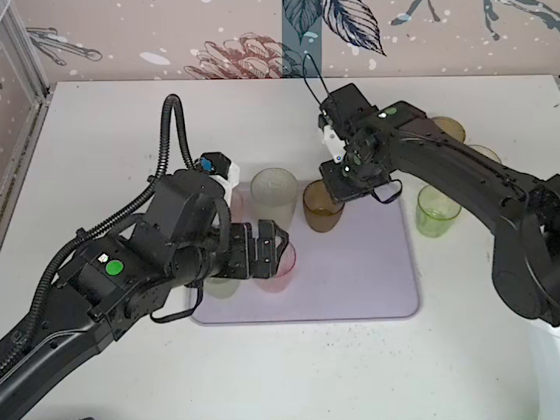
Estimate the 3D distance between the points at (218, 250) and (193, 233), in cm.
7.8
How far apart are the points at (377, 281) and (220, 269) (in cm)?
38.1
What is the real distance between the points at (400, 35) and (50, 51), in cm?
74.7
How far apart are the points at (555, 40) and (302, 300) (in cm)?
76.9
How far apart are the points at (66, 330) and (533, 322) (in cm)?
44.6
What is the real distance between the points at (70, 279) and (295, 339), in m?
0.476
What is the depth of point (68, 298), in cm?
48.8
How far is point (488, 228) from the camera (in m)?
0.585
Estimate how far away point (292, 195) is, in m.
0.927
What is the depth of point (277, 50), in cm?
121.0
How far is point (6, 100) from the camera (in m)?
1.155
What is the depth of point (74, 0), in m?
1.092
